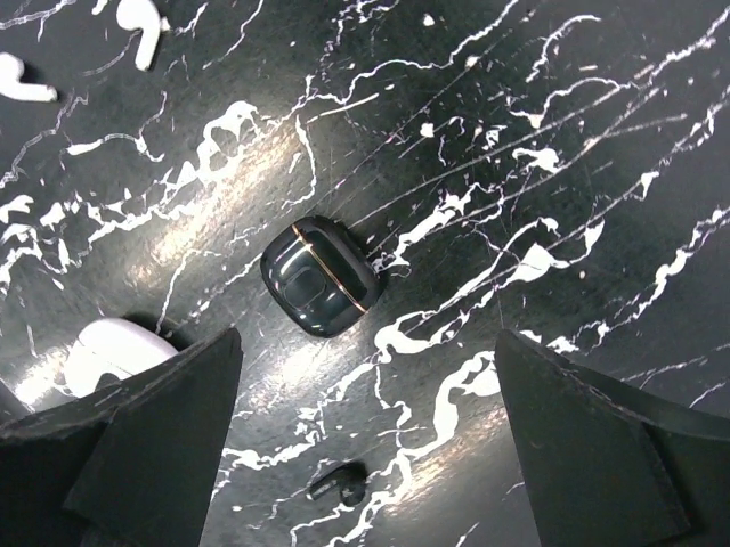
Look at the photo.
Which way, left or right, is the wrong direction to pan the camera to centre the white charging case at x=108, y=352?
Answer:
Right
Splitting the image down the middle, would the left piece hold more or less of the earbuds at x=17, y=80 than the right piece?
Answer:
More
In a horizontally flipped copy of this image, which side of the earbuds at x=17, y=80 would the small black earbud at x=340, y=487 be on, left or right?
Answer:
Left
